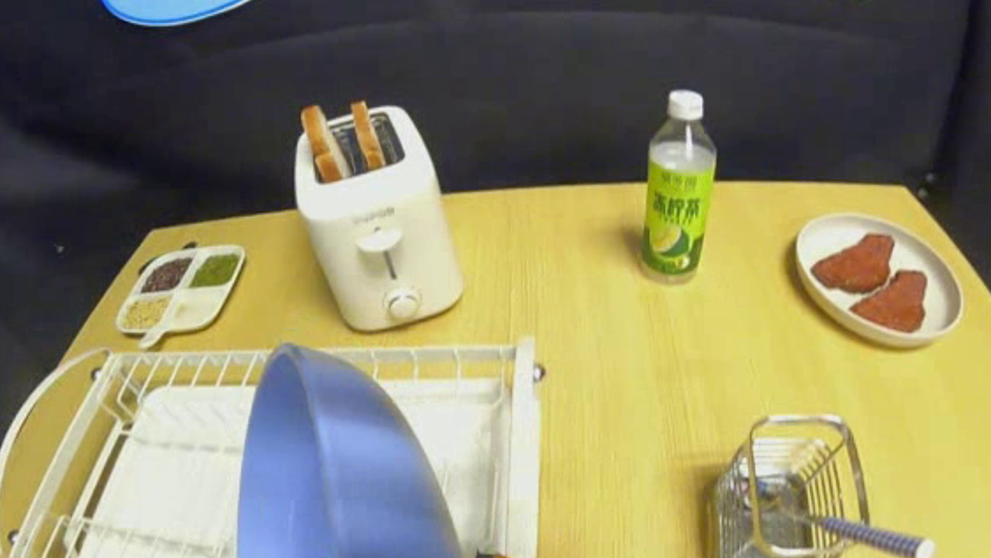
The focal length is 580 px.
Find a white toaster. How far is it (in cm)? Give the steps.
Pixel: (372, 213)
Edges: (312, 241), (441, 198)
Apparent span = √((441 − 312)² + (241 − 198)²) = 136 px
Physical span ≈ 11.4 cm
Depth = focal length × physical span ÷ apparent span = 580 × 11.4 ÷ 136 = 48.6 cm
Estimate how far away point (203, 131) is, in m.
0.70
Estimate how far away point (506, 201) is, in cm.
68.7
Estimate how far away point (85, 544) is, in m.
0.41
